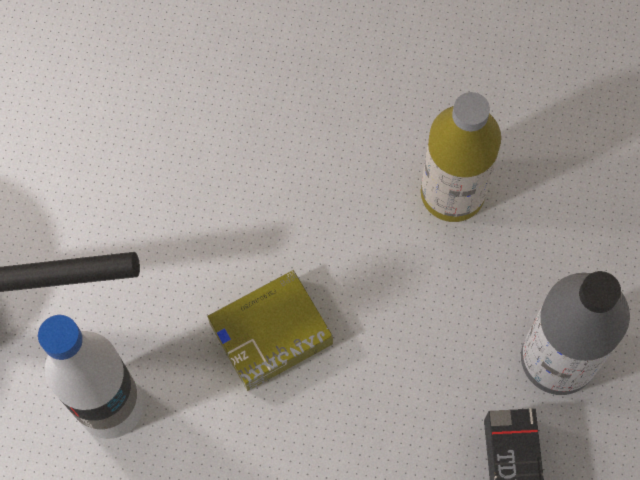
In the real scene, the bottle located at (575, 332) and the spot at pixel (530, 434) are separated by 13.1 centimetres, point to point.
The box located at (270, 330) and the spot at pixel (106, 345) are 18.1 centimetres apart.
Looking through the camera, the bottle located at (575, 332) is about 100.1 centimetres away.
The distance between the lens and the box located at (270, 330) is 113.7 centimetres.
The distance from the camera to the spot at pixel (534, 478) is 107.5 centimetres.
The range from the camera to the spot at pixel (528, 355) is 111.4 centimetres.
